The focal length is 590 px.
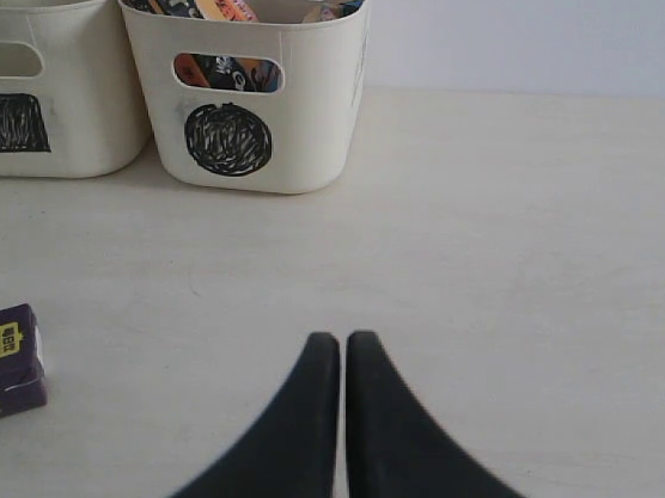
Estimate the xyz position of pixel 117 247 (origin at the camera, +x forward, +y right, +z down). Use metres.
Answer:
(0.430, -0.153, -0.001)

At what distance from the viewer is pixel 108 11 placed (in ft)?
1.383

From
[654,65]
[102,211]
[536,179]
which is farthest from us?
[654,65]

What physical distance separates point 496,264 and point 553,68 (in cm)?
31.4

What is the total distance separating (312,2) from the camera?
23.63 inches

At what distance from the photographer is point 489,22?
59.9 cm

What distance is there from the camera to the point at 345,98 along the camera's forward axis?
0.451 metres

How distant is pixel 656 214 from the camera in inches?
18.48

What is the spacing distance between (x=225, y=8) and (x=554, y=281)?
33.9 centimetres

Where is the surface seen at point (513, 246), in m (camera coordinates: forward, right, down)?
(0.435, 0.135, -0.002)

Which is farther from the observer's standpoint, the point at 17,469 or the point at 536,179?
the point at 536,179

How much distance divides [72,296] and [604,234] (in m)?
0.382

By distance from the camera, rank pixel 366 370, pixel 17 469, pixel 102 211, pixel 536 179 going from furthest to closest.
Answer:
pixel 536 179
pixel 102 211
pixel 17 469
pixel 366 370

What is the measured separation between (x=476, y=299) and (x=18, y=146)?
0.370 metres

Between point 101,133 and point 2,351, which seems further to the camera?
point 101,133

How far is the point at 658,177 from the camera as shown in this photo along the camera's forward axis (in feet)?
1.685

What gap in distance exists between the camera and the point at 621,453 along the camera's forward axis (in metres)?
0.304

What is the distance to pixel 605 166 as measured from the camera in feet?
1.731

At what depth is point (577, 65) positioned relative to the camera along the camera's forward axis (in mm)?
618

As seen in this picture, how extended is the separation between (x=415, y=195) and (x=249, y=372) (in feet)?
0.716

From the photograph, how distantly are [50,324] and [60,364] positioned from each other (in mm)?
36

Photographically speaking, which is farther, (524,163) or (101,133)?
(524,163)

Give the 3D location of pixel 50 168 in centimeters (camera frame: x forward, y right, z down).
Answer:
(48.7, -22.8, -6.5)
